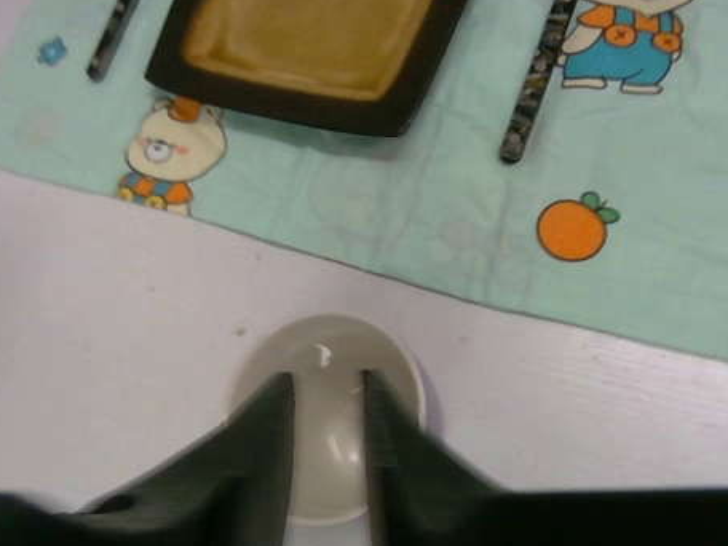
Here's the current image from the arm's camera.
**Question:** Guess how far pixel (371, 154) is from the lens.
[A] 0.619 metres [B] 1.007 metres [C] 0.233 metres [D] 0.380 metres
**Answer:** D

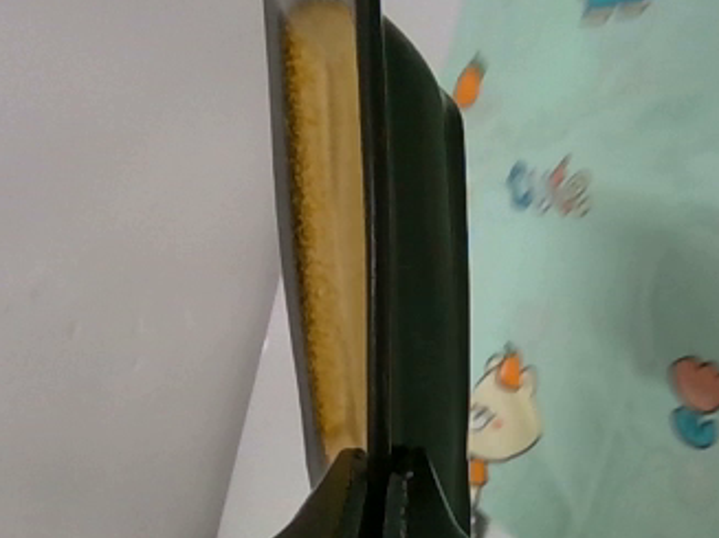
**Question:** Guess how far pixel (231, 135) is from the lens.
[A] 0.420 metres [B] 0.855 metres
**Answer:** B

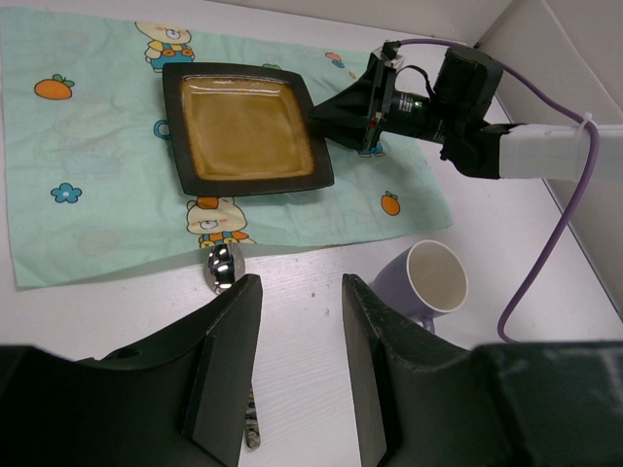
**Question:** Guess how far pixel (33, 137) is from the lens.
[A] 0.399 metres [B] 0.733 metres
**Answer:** A

